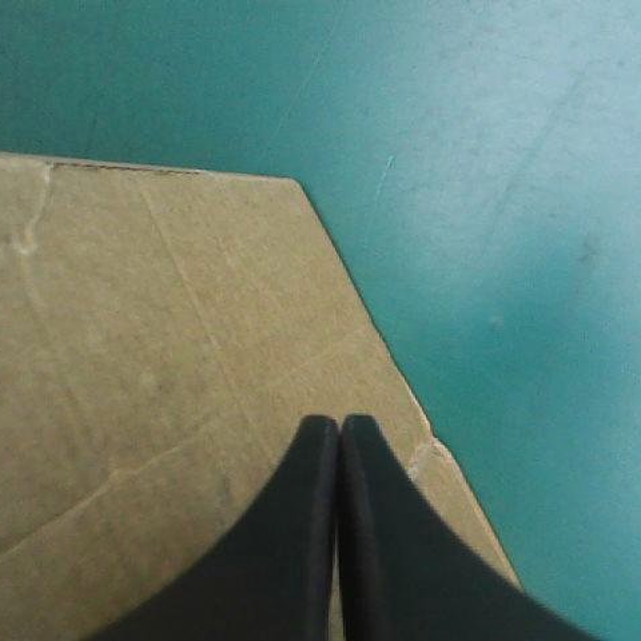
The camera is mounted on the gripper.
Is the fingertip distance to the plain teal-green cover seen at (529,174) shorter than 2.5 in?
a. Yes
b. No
b
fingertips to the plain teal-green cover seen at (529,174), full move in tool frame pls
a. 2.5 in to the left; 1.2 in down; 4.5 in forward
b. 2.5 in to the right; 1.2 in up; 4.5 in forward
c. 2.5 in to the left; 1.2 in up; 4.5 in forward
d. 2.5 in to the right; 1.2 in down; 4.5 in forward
b
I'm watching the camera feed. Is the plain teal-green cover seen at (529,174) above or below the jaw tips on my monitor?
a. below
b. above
b
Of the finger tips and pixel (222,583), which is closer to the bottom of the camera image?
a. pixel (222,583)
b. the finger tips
a
